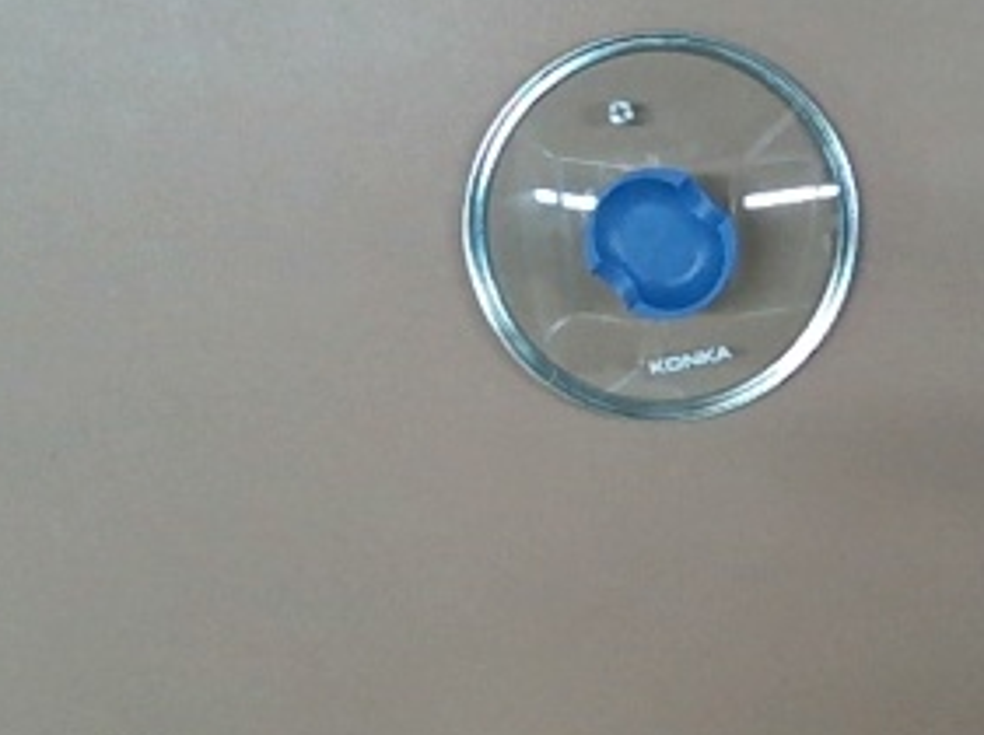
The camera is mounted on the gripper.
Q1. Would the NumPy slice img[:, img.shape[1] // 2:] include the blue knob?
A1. Yes.

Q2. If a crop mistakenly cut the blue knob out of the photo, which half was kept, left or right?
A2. Left.

